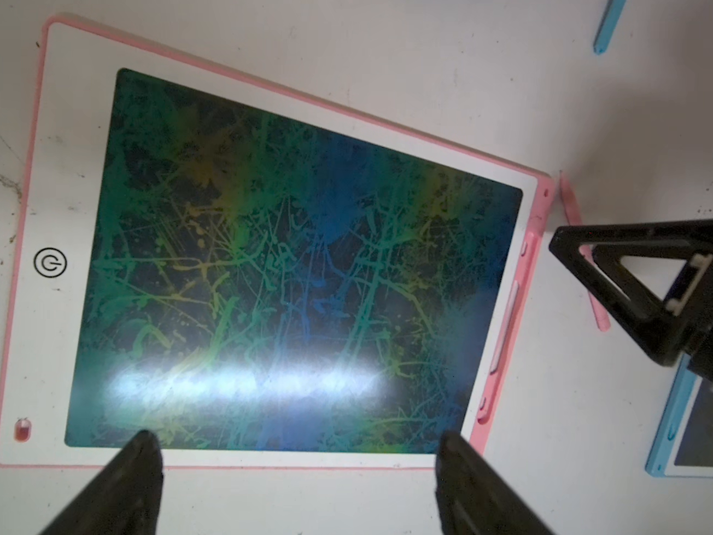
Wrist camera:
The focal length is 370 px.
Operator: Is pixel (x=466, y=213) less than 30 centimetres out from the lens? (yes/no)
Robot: yes
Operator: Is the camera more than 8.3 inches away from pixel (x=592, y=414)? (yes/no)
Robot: yes
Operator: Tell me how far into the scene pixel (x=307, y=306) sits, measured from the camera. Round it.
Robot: Pixel (x=307, y=306) sits about 20 centimetres away.
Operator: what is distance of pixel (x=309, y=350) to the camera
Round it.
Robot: Roughly 21 centimetres from the viewpoint.
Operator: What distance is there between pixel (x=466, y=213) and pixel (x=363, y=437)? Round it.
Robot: Roughly 14 centimetres in a straight line.
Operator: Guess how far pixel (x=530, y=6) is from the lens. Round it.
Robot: About 23 centimetres from the camera.
